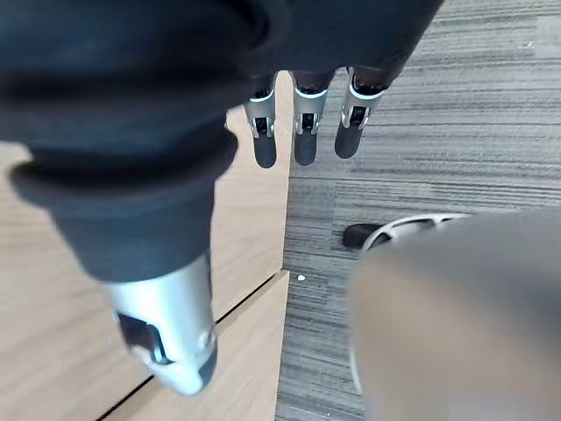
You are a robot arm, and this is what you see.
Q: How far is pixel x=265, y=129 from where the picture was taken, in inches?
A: Maybe 6.2in.
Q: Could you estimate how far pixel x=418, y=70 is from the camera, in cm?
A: Roughly 54.8cm from the viewpoint.
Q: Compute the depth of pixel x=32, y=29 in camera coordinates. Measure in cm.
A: Close to 3.6cm.
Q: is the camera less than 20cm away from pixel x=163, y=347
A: yep
